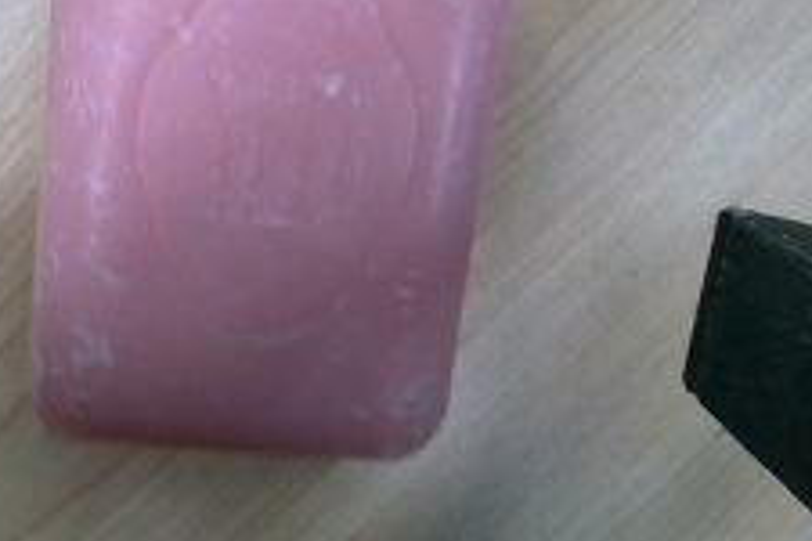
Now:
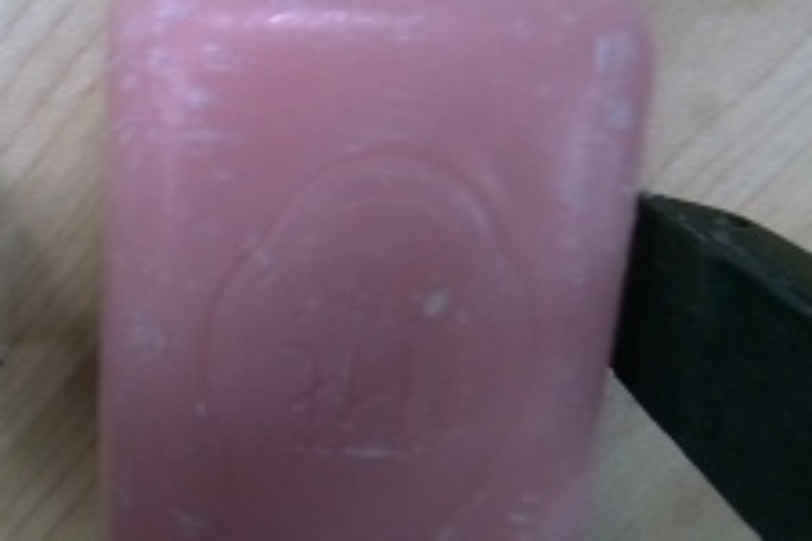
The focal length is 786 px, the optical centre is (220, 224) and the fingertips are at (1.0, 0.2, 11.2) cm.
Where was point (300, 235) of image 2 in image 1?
[219, 16]
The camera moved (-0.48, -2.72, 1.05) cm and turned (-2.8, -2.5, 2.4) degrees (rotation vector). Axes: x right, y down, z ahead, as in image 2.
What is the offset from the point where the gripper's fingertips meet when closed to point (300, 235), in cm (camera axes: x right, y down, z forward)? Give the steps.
Match in image 1: (219, 16)
Lens distortion: small
Without the rotation = (219, 16) rotated by (2.8, 2.5, -2.4) degrees = (244, -26)
Shift in y = -26 - 235 = -261 px
Pixels from centre = -26 - 224 = -250 px
Depth = (focal length * move down - pixels from centre * move ahead) / shift = (786 * (-2.72) - (-250) * 1.05) / (-261) = (-2137.92 - (-262.5)) / (-261) = -1875.42 / (-261) = 7.2 cm
Right of the camera = (x - centre x) * depth / focal length = (300 - 220) * 7.2 / 786 = 0.7 cm
Down from the camera = (y - centre y) * depth / focal length = (235 - 224) * 7.2 / 786 = 0.1 cm
From the fingertips = (right, down, depth) - fingertips = (0.7, 0.1, 7.2) - (1.0, 0.2, 11.2) = (-0.3, -0.1, -4.0) cm
Between the fingers? maybe
